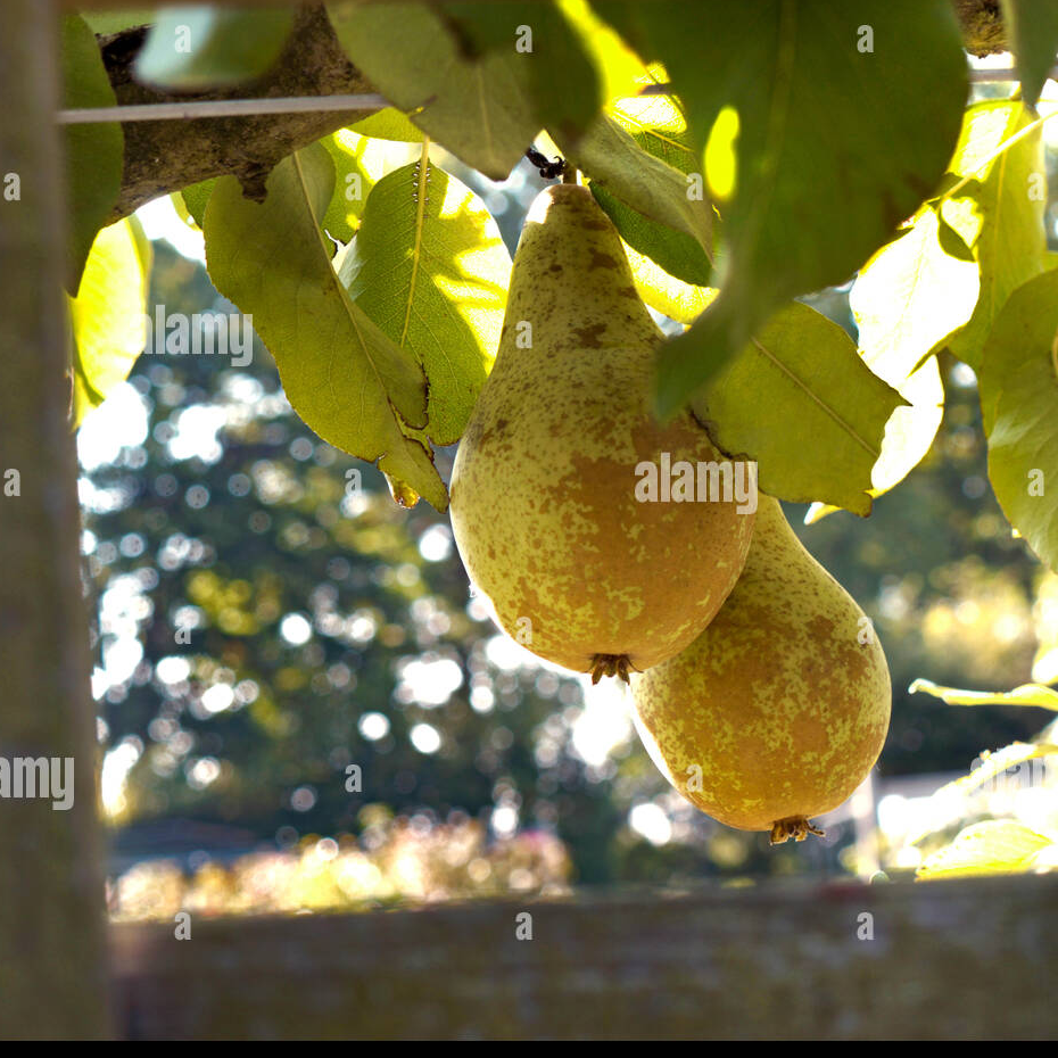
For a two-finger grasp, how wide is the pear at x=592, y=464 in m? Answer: 0.070
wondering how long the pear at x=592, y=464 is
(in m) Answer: 0.116
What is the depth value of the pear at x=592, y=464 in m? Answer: 0.477
